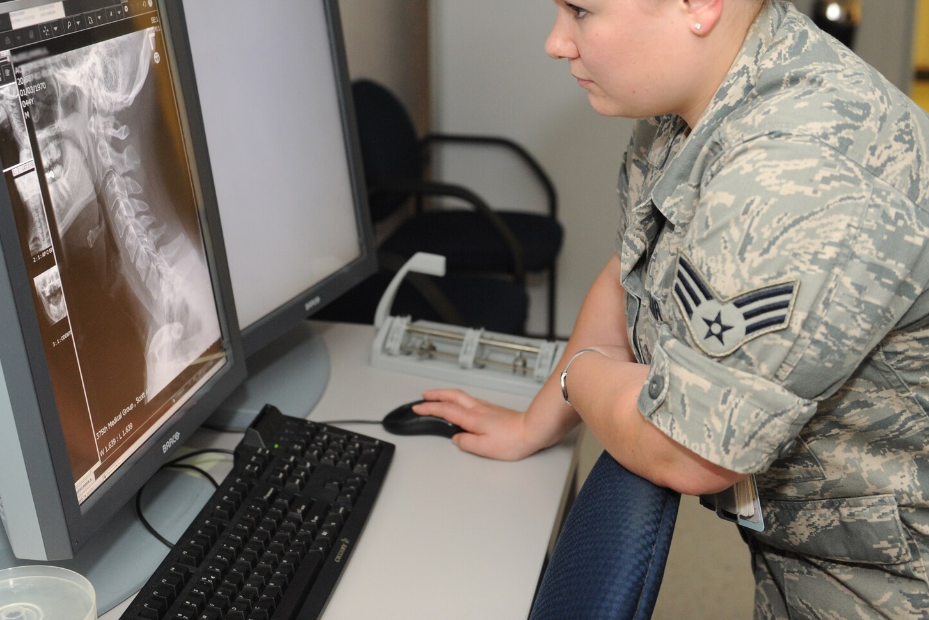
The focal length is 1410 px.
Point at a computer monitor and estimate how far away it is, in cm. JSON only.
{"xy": [59, 242], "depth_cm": 107.8}
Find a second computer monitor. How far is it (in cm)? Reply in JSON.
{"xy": [273, 116], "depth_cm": 149.9}
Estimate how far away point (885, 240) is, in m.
1.085
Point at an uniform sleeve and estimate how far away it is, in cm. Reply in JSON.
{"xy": [779, 297], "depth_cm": 107.7}
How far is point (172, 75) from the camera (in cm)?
126.9
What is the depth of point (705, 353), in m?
1.114
